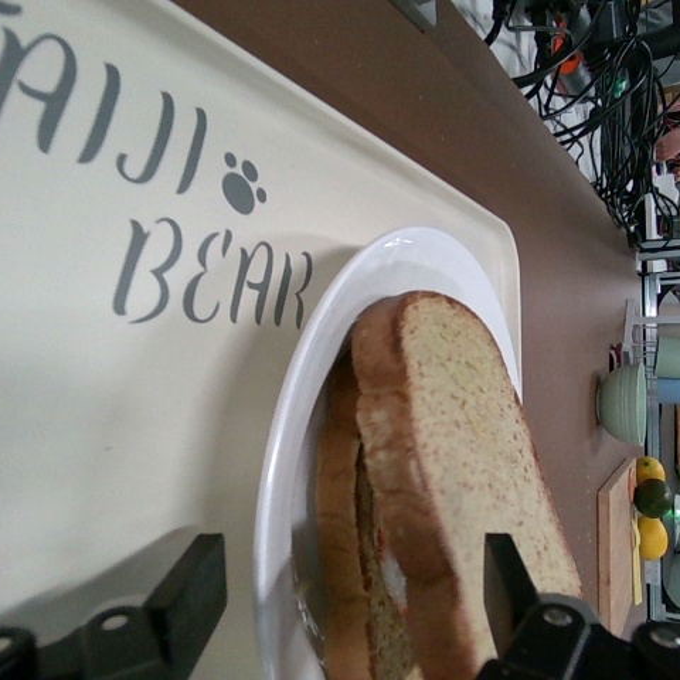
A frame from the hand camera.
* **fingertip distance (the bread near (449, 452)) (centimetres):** 4.3
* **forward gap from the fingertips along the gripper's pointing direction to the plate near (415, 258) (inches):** 2.8
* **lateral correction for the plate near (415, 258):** right
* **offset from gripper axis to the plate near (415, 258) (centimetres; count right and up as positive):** [2.1, 9.3]
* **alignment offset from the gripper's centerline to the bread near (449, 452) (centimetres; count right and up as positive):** [3.0, 2.6]
